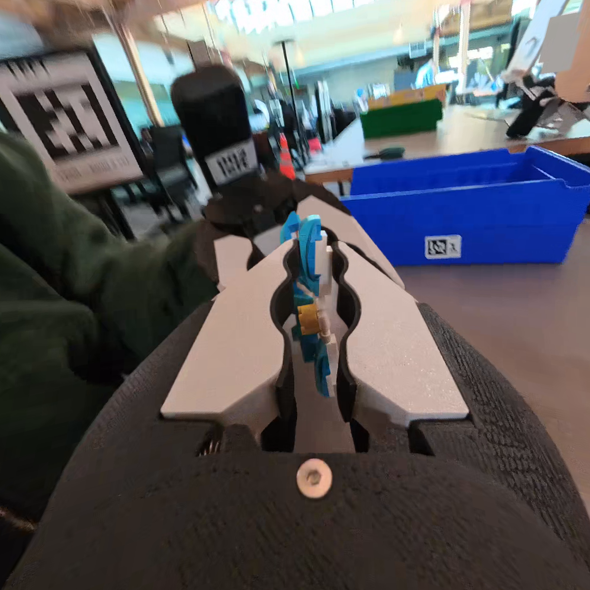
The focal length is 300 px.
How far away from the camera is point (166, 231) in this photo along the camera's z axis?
305.9 centimetres

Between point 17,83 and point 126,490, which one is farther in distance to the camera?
point 17,83

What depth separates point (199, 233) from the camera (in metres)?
0.222

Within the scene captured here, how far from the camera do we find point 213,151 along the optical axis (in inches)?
8.28

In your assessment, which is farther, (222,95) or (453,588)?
(222,95)

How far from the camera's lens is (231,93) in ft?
0.586

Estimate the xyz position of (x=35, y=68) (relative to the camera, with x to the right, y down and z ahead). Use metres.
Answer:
(-0.566, -0.503, 0.662)

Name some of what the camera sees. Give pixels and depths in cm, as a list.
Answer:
- blue bin (462, 215): 32.2 cm
- green sleeve (37, 281): 27.7 cm
- model (310, 319): 15.5 cm

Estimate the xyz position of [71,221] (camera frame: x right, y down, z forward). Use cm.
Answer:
(-23.4, -8.1, 33.0)

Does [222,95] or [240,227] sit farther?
[240,227]

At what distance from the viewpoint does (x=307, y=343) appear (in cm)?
17.1

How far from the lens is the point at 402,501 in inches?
1.94

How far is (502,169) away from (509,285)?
251 mm

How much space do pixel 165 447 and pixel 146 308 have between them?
0.297 metres

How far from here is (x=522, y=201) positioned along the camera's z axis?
0.293 m

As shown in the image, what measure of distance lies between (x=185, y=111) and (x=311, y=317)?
0.475 feet

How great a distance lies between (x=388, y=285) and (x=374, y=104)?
3.878 ft

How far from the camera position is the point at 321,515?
0.161 feet
